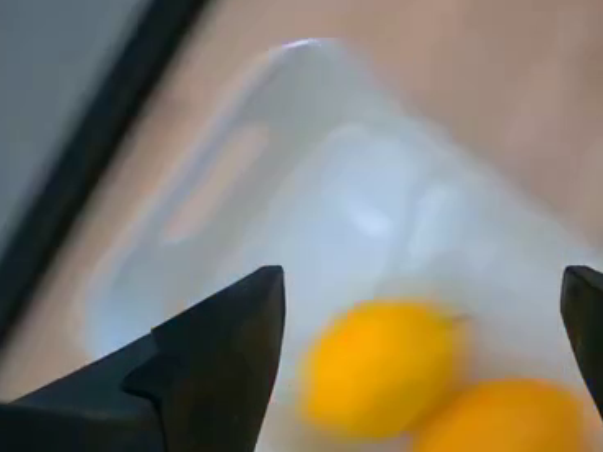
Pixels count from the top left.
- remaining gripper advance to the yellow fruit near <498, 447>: 4.8 cm
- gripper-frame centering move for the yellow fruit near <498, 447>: 3.2 cm right / 8.6 cm down
